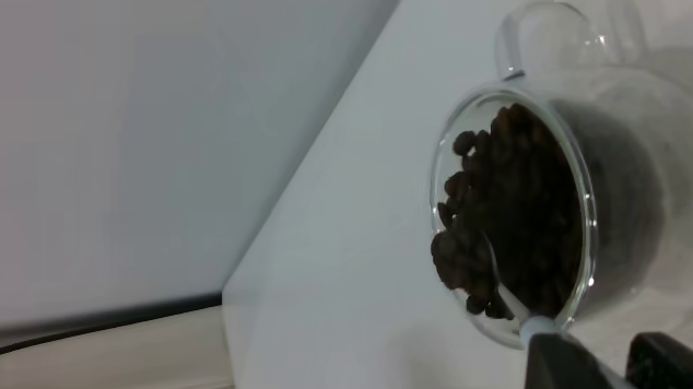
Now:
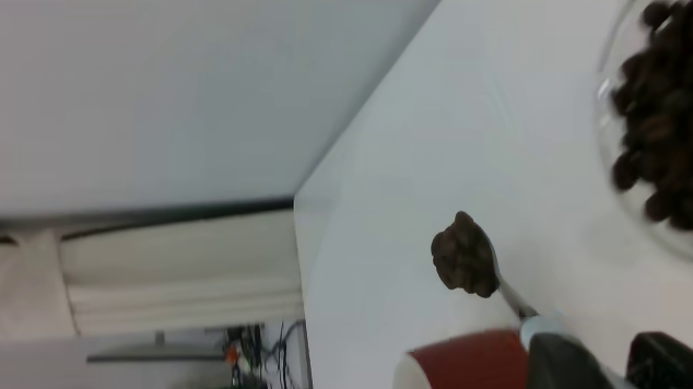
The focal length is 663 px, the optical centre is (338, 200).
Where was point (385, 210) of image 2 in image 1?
[304, 302]
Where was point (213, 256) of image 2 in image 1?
[142, 361]
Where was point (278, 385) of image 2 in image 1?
out of view
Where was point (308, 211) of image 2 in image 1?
[238, 304]
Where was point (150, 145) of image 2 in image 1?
[71, 257]
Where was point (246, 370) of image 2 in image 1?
out of view
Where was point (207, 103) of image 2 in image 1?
[126, 213]
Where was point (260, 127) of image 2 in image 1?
[181, 230]
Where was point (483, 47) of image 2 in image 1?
[371, 153]
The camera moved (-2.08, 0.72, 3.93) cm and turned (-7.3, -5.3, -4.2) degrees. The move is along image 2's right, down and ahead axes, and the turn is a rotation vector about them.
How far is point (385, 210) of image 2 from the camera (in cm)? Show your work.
Match in image 1: (304, 302)
Lens distortion: small
With the camera's turn undone = (304, 302) rotated by (7.3, 5.3, 4.2) degrees = (361, 216)
Parallax in x = 361 - 385 = -24 px
Pixels from centre = 361 - 338 = 23 px
Depth = (focal length × move right - pixels from centre × move ahead) / parallax = (663 × (-2.08) - 23 × 3.93) / (-24) = (-1379.04 - 90.39) / (-24) = -1469.43 / (-24) = 61.2 cm
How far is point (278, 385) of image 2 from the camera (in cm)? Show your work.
Match in image 1: out of view, so can't triangulate
Estimated depth ≈ 162.9 cm
